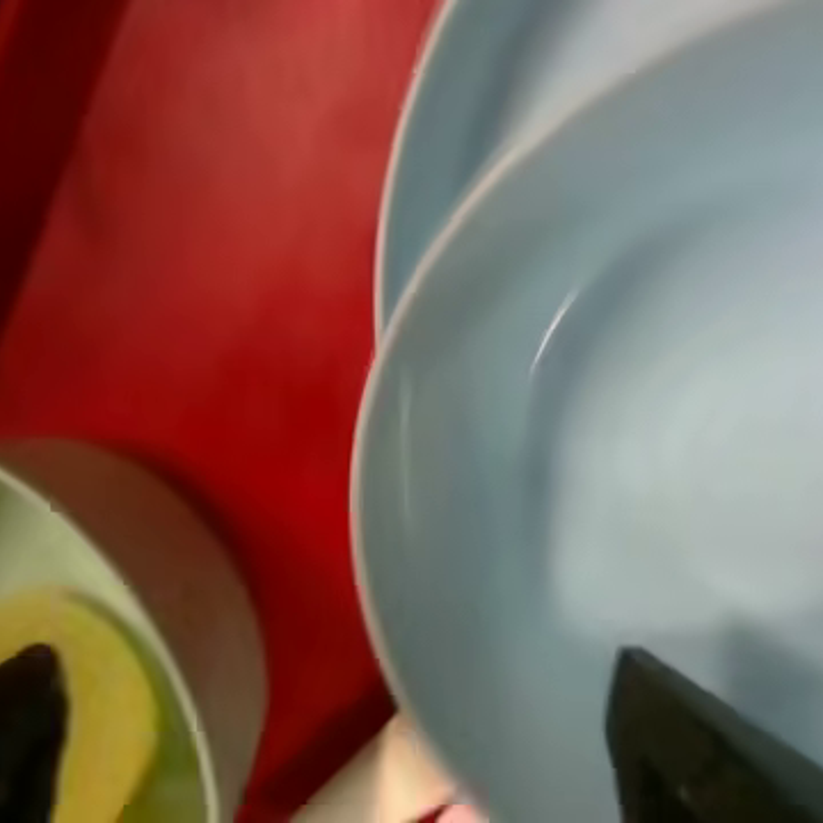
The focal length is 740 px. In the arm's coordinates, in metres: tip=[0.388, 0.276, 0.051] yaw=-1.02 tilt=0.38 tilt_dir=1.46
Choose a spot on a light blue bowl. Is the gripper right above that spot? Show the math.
Light blue bowl: at (716, 456)
Going straight down, the gripper lands at: (419, 537)
Gap right in the image: about 0.051 m
Gap up in the image: about 0.022 m
Image right, in the arm's axes = (cos(yaw), sin(yaw)) = (cos(-1.02), sin(-1.02)) = (0.523, -0.852)
Image up, in the arm's axes = (-sin(yaw), cos(yaw)) = (0.852, 0.523)
Move = gap right * image right + gap up * image up = 0.051 * (0.523, -0.852) + 0.022 * (0.852, 0.523) = (0.045, -0.032) m
Goal = tip + move = (0.388, 0.276) + (0.045, -0.032) = (0.433, 0.244) m
Length of the move = sqrt(0.045^2 + (-0.032)^2) = 0.055 m
Lined up (within 0.02 m)? 0.055 >= 0.02, so no
